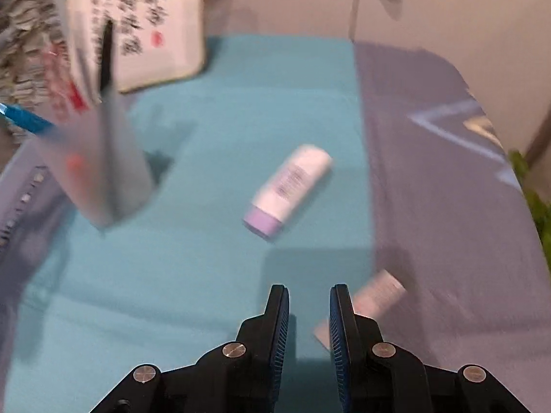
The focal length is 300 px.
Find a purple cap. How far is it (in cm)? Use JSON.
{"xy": [263, 221], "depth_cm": 18.4}
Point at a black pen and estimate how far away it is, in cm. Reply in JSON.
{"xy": [105, 60], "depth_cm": 12.3}
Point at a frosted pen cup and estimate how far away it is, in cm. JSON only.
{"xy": [97, 176], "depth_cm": 15.3}
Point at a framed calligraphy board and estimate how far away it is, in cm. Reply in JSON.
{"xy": [141, 2], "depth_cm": 24.6}
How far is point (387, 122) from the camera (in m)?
0.270
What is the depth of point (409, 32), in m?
0.512
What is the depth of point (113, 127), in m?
0.145
